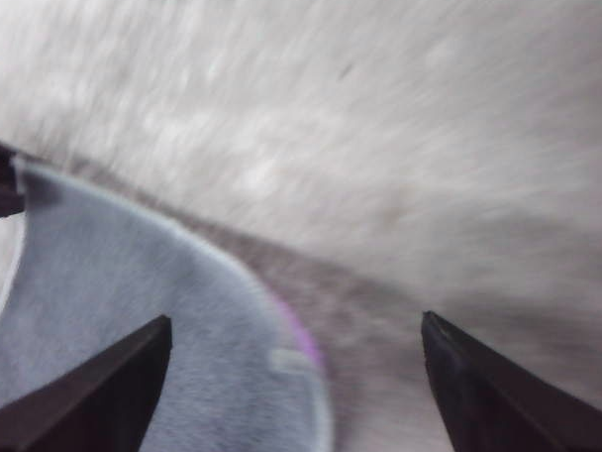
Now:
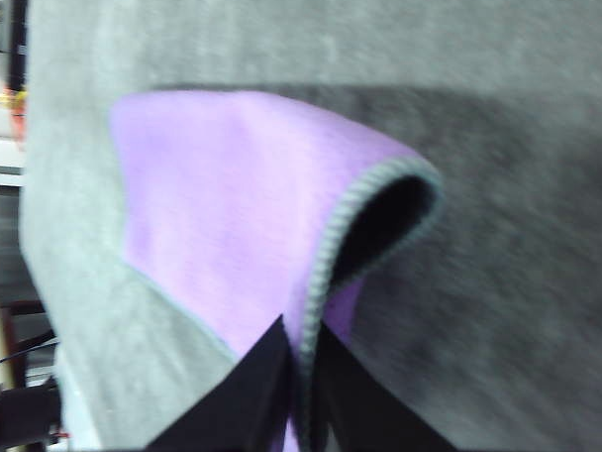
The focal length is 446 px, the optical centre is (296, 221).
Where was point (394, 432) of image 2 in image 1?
on the gripper
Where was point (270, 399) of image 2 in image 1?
on the gripper
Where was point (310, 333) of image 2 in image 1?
moved
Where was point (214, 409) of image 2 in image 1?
on the gripper
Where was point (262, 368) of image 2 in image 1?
on the gripper
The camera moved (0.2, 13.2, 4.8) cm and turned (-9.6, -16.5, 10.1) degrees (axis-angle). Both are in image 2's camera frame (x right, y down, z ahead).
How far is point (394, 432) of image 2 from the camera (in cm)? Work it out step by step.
Same point in image 1: it moves with the camera, so can't triangulate
Depth by eye ≈ 7.0 cm
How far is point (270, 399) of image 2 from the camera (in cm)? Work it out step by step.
Same point in image 1: it moves with the camera, so can't triangulate
Depth by eye ≈ 8.0 cm
